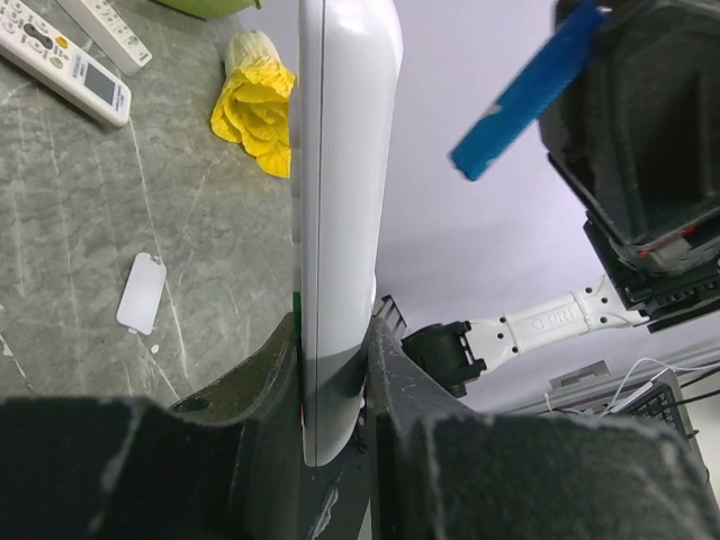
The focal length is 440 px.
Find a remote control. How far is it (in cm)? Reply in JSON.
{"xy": [343, 169], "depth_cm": 8.4}
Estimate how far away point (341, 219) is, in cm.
9.1
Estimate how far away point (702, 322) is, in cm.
72.8
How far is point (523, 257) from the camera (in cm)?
76.8
